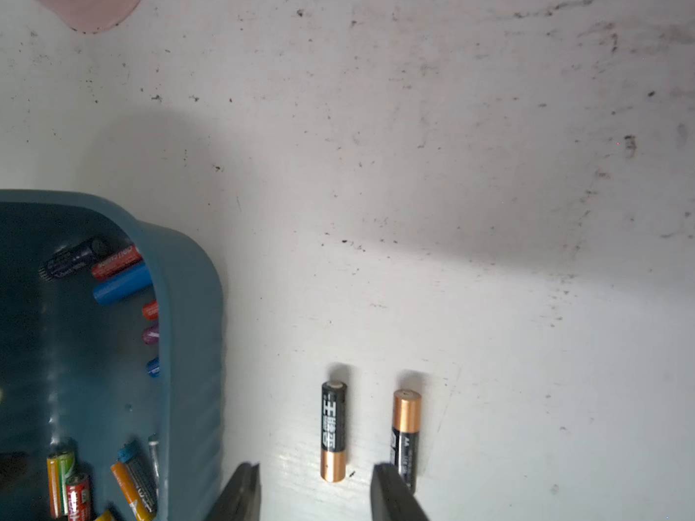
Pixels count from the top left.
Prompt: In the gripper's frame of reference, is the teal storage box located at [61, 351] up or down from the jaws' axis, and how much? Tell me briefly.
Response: It's 4.9 cm down.

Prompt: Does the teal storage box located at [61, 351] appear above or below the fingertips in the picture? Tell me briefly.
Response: In the picture, the teal storage box located at [61, 351] is above the fingertips.

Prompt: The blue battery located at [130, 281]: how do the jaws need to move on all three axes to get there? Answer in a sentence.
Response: Seen from the gripper's frame, the fingertips reach the blue battery located at [130, 281] by moving 10.7 cm to the left, 0.6 cm up and 11.7 cm forward.

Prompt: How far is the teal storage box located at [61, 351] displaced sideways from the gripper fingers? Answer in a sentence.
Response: In the left-right direction, the teal storage box is displaced from the claw by 17.3 cm to the left.

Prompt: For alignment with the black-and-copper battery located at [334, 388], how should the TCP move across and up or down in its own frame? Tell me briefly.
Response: Move 1.3 cm to the right and 3.1 cm down.

